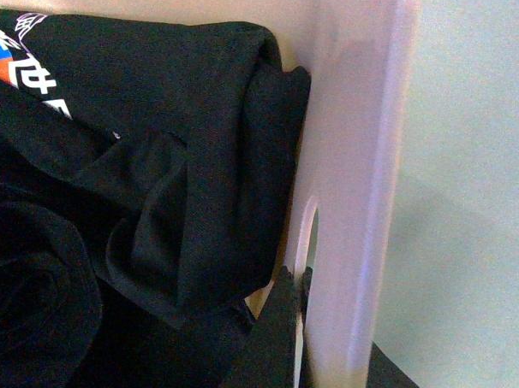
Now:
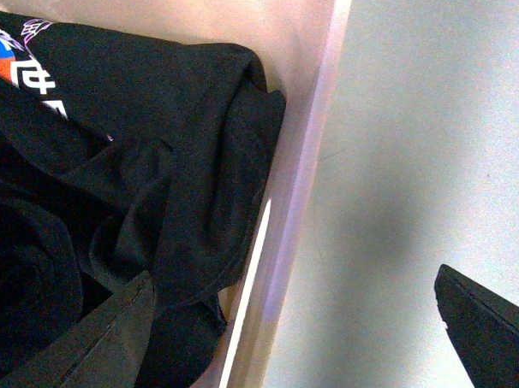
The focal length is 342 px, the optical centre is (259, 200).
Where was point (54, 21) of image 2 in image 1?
[48, 14]
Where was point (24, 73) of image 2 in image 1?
[23, 72]
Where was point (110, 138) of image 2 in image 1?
[117, 136]
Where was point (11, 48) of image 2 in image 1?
[8, 47]
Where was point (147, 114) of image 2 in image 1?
[155, 106]
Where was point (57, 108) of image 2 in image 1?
[60, 108]
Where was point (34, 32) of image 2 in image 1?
[29, 27]
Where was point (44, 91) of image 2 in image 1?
[44, 91]
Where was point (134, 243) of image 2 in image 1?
[151, 246]
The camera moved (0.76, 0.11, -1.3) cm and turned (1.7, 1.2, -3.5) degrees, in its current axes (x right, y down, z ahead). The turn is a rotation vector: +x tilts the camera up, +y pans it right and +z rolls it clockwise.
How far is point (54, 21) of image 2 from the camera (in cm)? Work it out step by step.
Same point in image 1: (48, 14)
Lens distortion: small
Without the rotation = (48, 14) rotated by (-1.7, -1.2, 3.5) degrees = (53, 12)
Shift in y = 12 − 21 = -9 px, too small to triangulate
Estimated depth ≈ 21.1 cm
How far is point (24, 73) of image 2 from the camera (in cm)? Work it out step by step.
Same point in image 1: (23, 72)
Lens distortion: small
Without the rotation = (23, 72) rotated by (-1.7, -1.2, 3.5) degrees = (23, 67)
Shift in y = 67 − 73 = -6 px, too small to triangulate
Estimated depth ≈ 24.4 cm
